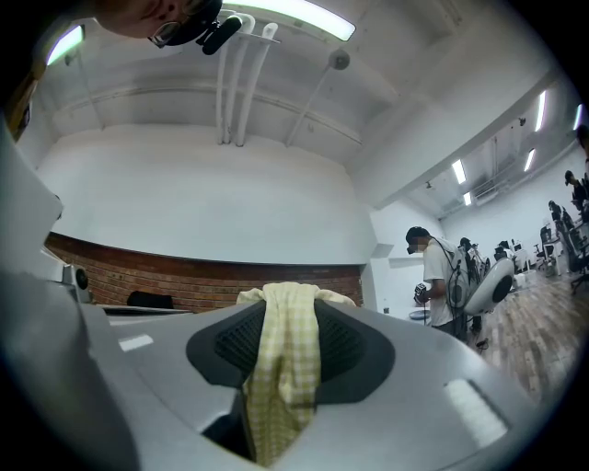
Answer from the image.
Q1. i need the depth for the point at (403, 122)
(A) 10.63 m
(B) 5.09 m
(C) 1.17 m
(D) 2.44 m
A1. C

Q2. How far into the scene is the point at (410, 175), counting from the camera?
(A) 1.22 m
(B) 1.92 m
A2. A

Q3. what is distance of the point at (190, 183) to the camera
(A) 0.54 m
(B) 1.09 m
(C) 0.26 m
A3. B

